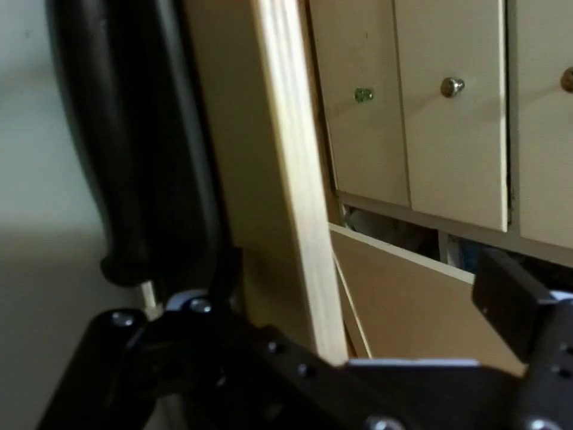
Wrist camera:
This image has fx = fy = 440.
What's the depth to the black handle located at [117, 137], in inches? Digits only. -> 6.2
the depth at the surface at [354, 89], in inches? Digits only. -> 34.5
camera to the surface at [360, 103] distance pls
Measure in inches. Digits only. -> 34.2
